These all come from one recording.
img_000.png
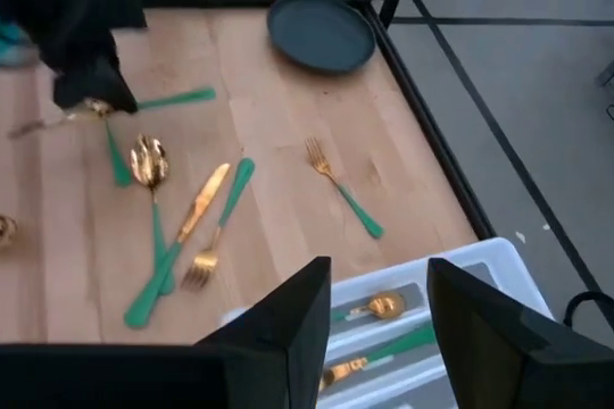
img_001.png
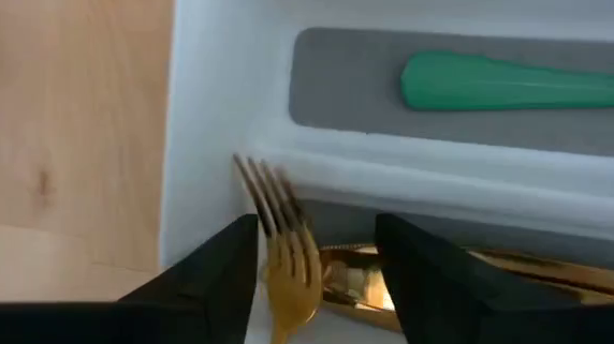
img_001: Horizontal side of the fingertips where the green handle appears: right
